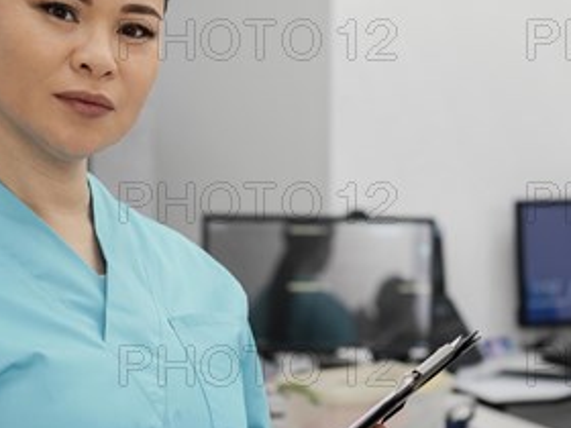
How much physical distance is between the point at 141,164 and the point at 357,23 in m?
0.73

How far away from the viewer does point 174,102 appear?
454 centimetres

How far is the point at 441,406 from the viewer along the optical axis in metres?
2.90

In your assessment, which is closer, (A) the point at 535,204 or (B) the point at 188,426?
(B) the point at 188,426

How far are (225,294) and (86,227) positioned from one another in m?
0.16

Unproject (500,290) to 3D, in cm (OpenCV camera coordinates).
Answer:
(61, 22, 417)

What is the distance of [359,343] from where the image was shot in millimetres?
3620

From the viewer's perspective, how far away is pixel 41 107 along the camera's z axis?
1.24 m

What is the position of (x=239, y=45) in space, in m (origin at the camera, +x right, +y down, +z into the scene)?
(-0.13, -0.49, 4.31)

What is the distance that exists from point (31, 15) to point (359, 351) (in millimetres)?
2416

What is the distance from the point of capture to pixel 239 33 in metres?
4.29

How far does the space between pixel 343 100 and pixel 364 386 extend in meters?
1.37

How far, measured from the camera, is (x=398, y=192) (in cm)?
403

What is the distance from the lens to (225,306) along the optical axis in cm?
143

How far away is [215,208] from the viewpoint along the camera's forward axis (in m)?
4.48

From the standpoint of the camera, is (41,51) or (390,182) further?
(390,182)

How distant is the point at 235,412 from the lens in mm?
1365

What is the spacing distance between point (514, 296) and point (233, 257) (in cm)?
100

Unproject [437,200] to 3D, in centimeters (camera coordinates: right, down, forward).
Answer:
(42, -4, 408)

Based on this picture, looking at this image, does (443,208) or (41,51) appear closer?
(41,51)

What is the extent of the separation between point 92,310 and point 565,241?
9.58ft
